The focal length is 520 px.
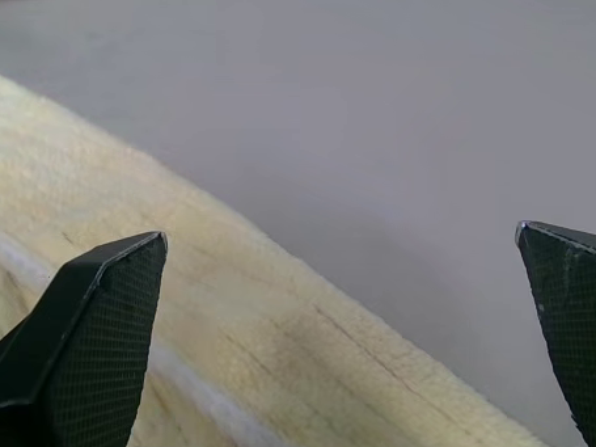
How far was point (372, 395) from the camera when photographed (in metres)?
0.145

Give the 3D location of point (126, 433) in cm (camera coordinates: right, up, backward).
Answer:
(-2.7, -3.3, -8.0)

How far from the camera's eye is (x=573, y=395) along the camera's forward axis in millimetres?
85

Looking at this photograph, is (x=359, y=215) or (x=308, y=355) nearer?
(x=308, y=355)

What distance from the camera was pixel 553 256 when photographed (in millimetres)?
91

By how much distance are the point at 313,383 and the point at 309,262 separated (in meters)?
0.059

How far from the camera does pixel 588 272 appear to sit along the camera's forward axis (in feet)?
0.263

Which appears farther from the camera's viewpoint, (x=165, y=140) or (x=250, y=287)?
(x=165, y=140)

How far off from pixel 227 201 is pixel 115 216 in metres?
0.047

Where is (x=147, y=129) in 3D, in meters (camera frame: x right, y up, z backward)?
(-0.079, 0.050, -0.272)

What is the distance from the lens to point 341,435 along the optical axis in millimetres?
138

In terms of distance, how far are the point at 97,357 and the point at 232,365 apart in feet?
0.281

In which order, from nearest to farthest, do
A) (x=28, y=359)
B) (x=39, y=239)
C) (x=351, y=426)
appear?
1. (x=28, y=359)
2. (x=351, y=426)
3. (x=39, y=239)

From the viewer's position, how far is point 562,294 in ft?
0.289

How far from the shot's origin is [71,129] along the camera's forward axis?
0.860ft

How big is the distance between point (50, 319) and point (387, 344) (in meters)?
0.109

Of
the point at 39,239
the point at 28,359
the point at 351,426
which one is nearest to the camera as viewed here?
the point at 28,359

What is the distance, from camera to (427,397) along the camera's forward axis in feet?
0.473

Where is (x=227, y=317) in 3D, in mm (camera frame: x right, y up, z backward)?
(-22, -30, -166)

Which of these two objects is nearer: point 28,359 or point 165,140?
point 28,359

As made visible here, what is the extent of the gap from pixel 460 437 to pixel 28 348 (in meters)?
0.114

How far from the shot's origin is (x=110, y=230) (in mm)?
203

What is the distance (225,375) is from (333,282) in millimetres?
57
